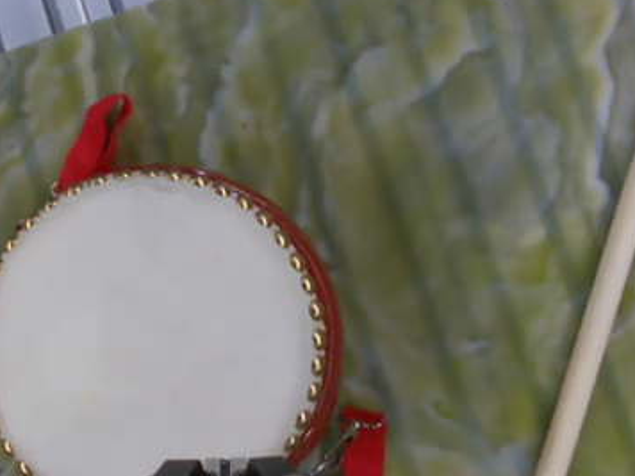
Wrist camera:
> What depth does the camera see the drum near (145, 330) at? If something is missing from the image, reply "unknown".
approx. 14.2 in
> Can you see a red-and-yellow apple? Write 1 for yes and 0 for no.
0
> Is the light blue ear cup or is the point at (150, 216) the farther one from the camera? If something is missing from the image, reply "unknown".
unknown
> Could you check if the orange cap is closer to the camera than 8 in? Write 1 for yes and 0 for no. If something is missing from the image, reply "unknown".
unknown
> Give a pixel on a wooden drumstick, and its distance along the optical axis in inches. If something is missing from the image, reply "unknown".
(605, 291), 18.1 in
